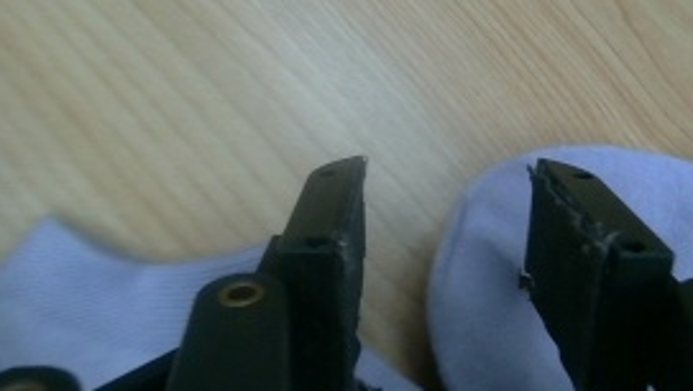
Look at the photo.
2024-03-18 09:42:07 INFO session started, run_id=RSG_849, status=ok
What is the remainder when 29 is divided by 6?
Five
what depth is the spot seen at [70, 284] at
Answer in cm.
Around 12.0 centimeters.
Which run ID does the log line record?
The log line records the run ID RSG_849.
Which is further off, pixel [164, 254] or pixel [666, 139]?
Pixel [666, 139] is further.
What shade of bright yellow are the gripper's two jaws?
The gripper's jaws are not yellow; they are black.
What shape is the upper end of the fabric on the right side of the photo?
It has a smooth, rounded shape.
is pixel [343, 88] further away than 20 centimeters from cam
no
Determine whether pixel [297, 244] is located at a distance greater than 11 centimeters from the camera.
no
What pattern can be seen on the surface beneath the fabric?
Streaky wood grain
